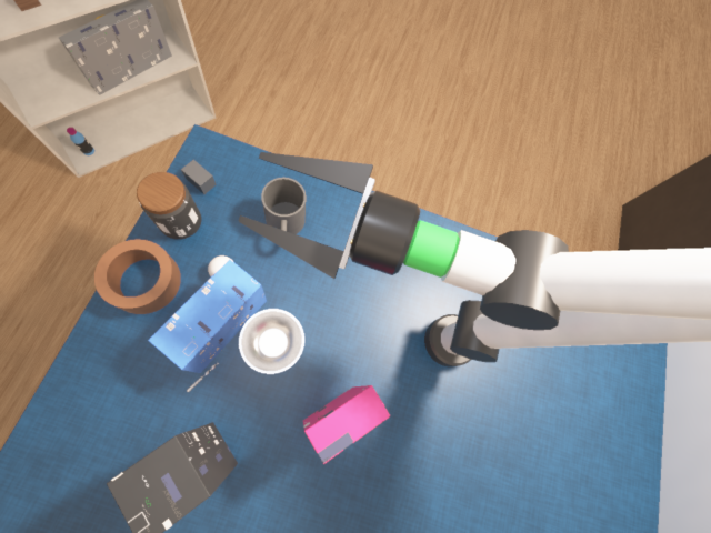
Seen from the camera, the block seen at <198, 177> lies at a depth of 66.8 cm.
Of the spot at <238, 309> and the spot at <627, 328>, the one sitting further away is the spot at <238, 309>.
The box seen at <172, 480> lies at roughly 39.1 cm from the camera.
The spot at <152, 69> lies at roughly 146.5 cm from the camera.
Seen from the camera, the spot at <108, 217> lies at a depth of 159.5 cm.
